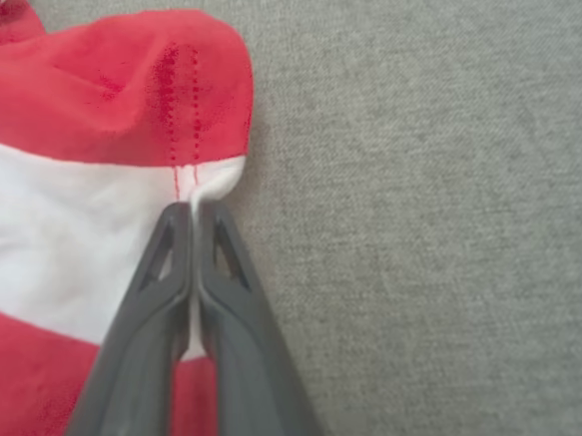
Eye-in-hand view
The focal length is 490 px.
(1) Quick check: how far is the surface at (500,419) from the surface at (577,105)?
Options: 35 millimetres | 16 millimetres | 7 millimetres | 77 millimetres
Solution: 77 millimetres
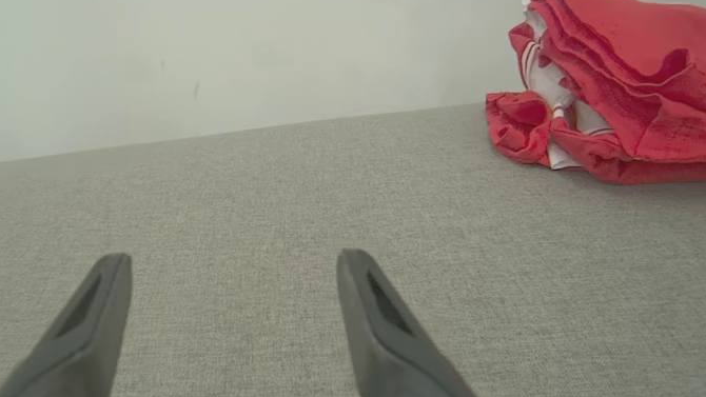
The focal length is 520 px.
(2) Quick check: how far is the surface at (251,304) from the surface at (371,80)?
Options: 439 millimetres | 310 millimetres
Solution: 439 millimetres
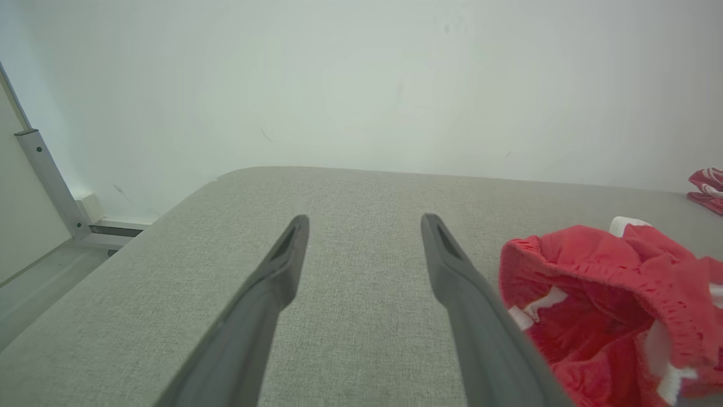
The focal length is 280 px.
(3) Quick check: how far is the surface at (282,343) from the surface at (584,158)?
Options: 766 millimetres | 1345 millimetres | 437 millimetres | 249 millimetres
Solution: 766 millimetres
